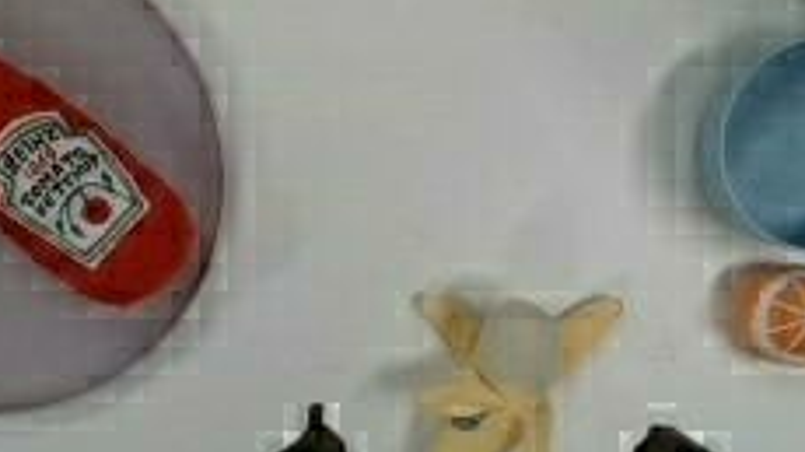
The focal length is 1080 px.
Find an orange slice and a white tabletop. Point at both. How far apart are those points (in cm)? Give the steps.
Orange slice: pixel (792, 310), depth ~ 54.4 cm
White tabletop: pixel (316, 96), depth ~ 55.6 cm
Offset in the image plane ~ 26.2 cm
Depth offset = 55.6 - 54.4 = 1.2 cm
Distance = sqrt(offset in the image plane**2 + depth offset**2) = sqrt(26.2**2 + 1.2**2) = 26.2 cm
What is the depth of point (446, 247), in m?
0.556
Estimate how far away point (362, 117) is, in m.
0.557
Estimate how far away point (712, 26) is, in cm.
56.6
